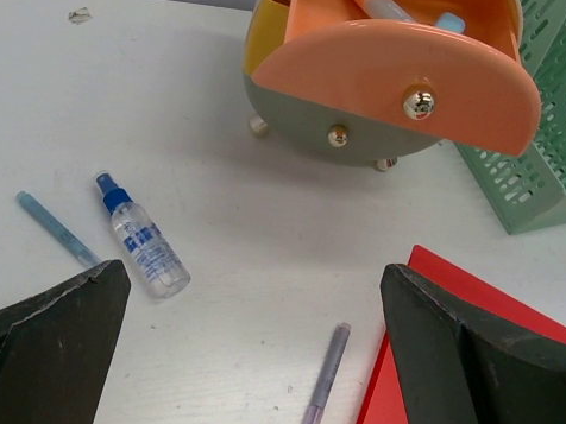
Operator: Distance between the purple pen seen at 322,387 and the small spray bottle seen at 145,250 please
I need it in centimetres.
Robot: 19.0 cm
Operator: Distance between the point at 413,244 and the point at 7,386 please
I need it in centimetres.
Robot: 46.9 cm
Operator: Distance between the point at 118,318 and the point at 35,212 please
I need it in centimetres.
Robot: 31.1 cm
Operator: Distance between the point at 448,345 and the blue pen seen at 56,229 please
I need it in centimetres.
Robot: 38.4 cm
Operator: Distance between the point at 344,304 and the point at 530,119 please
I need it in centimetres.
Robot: 22.5 cm
